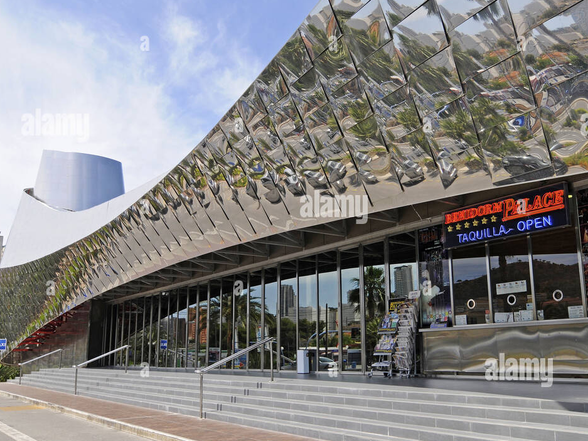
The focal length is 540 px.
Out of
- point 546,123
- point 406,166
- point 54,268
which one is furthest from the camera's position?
point 54,268

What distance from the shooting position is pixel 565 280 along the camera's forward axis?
10.3 meters

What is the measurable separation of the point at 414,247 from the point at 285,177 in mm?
3800

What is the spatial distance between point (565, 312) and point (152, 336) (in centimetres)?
2237

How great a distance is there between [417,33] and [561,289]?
18.4 feet

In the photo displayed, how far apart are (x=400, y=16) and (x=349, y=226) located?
22.9 ft

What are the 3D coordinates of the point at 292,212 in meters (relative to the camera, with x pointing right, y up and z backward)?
(-0.04, 0.22, -14.75)

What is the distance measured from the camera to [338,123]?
11.9 m

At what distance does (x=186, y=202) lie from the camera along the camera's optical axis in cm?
1839

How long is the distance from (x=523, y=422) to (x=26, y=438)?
9.40 m

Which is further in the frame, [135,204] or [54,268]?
[54,268]

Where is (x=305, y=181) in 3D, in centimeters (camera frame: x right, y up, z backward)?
(30, 98, -1381)

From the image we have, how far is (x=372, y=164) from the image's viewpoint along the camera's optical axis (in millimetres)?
12001

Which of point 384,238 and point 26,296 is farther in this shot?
point 26,296

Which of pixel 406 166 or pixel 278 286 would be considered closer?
pixel 406 166

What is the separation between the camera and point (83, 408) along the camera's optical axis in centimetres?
1561

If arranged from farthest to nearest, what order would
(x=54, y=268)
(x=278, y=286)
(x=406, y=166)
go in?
(x=54, y=268) > (x=278, y=286) > (x=406, y=166)

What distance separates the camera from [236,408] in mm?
11724

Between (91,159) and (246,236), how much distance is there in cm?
4660

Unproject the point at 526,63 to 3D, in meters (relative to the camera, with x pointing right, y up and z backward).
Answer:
(3.68, 2.49, -8.42)

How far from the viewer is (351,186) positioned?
12.8 meters

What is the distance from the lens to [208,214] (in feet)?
58.3

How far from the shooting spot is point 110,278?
26.9m
